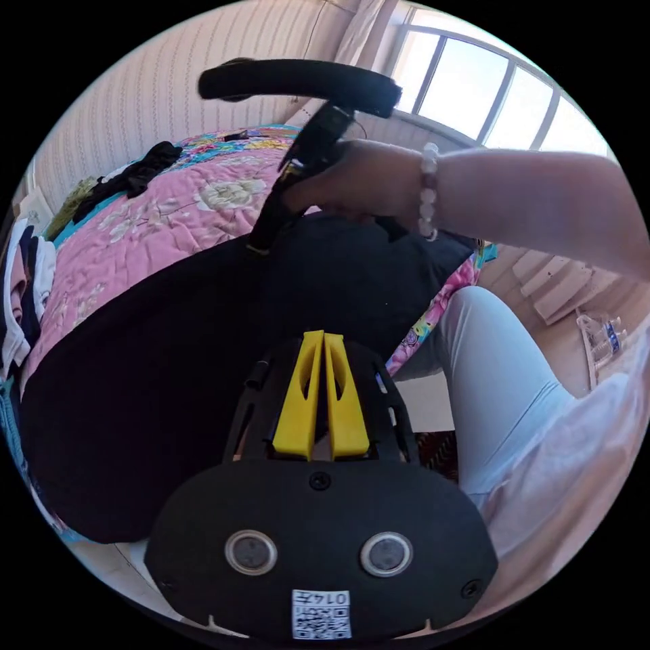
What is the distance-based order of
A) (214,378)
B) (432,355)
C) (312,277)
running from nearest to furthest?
(214,378)
(312,277)
(432,355)

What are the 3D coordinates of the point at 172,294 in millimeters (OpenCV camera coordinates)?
(-208, -50, 203)

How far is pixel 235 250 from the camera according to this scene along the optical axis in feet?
0.820

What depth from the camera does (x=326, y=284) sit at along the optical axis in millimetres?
271

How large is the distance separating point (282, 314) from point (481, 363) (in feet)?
1.127

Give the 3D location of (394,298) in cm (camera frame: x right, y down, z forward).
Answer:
(11.0, -5.4, 29.8)

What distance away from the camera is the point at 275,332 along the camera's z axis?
227 mm

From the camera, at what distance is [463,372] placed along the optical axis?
0.305 m

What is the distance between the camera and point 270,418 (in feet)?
0.225

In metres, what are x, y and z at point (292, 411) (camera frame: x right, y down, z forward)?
(-0.014, 0.032, 0.072)

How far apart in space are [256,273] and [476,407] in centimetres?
40.3

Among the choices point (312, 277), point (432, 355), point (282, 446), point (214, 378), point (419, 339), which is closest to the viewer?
point (282, 446)

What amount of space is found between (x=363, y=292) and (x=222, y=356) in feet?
0.708

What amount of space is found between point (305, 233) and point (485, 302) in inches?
16.12

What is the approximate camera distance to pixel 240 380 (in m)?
0.196

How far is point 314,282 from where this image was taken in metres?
0.267

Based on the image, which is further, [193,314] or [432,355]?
[432,355]

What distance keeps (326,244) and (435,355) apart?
39.5 centimetres

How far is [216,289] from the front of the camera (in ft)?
0.730

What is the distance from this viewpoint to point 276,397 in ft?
0.253

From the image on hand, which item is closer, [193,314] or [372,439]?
[372,439]

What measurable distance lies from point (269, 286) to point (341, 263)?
122 millimetres

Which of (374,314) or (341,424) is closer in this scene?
(341,424)
